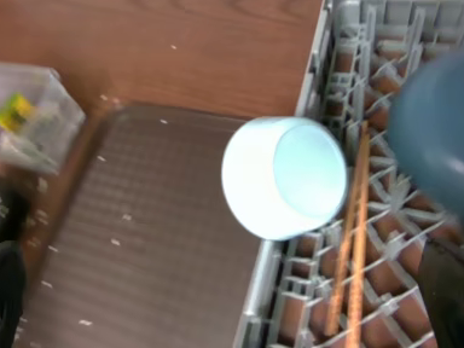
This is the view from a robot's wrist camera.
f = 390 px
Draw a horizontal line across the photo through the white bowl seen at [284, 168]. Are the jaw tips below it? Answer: Yes
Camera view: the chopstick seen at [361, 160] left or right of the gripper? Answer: Right
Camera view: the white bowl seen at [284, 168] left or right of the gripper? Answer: Right
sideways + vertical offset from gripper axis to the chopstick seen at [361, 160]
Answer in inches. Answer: 6.4 inches right; 5.9 inches down
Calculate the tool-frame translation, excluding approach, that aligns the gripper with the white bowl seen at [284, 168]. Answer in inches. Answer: 2.1 inches right; 3.7 inches down
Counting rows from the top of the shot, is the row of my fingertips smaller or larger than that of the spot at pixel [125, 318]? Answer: Smaller
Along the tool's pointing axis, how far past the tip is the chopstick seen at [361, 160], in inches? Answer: 12.9 inches
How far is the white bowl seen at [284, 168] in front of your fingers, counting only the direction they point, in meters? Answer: 0.212 meters
